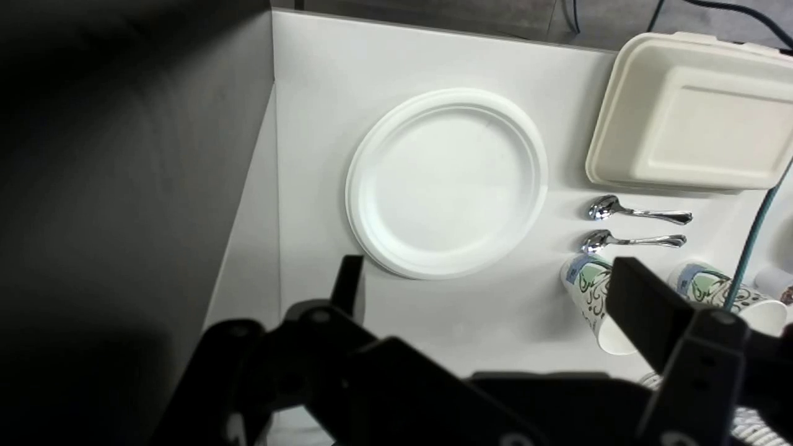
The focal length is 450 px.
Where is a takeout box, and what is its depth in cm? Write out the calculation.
Location: (712, 124)
Edge pixels: (687, 189), (695, 34)
Size in pixels = sqrt((695 - 687)^2 + (189 - 34)^2) = 155 px
True size ≈ 15.6 cm
Depth = focal length * true size / size in pixels = 450 * 15.6 / 155 = 45.3 cm
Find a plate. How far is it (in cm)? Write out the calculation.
Location: (452, 179)
Edge pixels: (347, 214), (545, 154)
Size in pixels = sqrt((545 - 347)^2 + (214 - 154)^2) = 207 px
True size ≈ 22.2 cm
Depth = focal length * true size / size in pixels = 450 * 22.2 / 207 = 48.3 cm
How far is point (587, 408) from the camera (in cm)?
8.7
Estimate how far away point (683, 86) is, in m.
0.417
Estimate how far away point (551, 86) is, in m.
0.463
